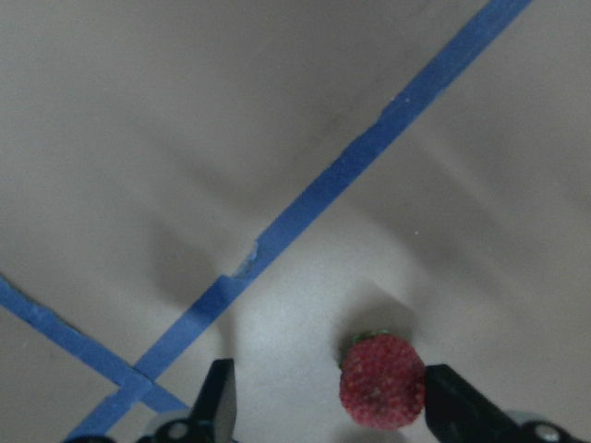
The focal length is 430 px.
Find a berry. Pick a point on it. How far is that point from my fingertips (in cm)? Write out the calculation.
Where the fingertips would meet: at (329, 377), depth ≈ 16.0 cm
Berry: at (382, 376), depth ≈ 14.1 cm
Forward = object depth − fingertip depth = 14.1 − 16.0 = -1.9 cm
Right of the fingertips ≈ 1.6 cm
Down from the fingertips ≈ -0.7 cm
Straight-line distance = √(forward² + right² + down²) = √((-1.9)² + 1.6² + (-0.7)²) = 2.6 cm
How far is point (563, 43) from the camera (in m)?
0.14
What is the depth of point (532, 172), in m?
0.15
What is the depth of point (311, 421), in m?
0.17
